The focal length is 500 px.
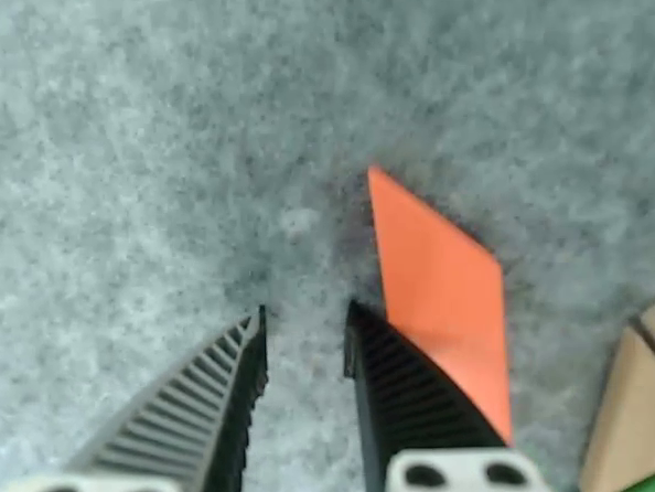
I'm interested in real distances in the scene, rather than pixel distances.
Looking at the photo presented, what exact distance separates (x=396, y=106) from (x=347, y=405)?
0.237 feet

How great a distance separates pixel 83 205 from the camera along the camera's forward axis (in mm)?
102

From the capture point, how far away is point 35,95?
9.3 cm

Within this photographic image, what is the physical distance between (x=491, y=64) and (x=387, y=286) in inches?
1.84

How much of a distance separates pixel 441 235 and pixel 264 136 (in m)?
0.04

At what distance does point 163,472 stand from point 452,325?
6.1 centimetres

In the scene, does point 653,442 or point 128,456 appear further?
point 653,442

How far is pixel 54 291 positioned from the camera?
10.9 cm

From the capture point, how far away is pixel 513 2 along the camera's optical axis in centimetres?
8.9

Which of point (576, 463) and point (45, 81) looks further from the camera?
point (576, 463)

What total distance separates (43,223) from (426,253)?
79mm

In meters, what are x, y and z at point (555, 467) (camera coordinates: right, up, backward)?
(0.059, -0.057, -0.133)

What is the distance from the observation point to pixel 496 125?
97 mm

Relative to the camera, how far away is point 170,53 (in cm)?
9.1

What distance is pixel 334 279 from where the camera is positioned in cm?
11.0

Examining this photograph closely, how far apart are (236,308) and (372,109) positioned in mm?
52

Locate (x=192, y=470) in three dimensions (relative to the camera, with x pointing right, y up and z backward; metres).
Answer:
(-0.020, -0.034, -0.076)

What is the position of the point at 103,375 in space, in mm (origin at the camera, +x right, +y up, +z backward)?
(-53, -31, -118)

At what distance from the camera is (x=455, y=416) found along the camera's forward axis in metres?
0.09

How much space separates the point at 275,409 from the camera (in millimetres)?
124

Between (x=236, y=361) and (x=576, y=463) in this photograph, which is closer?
(x=236, y=361)
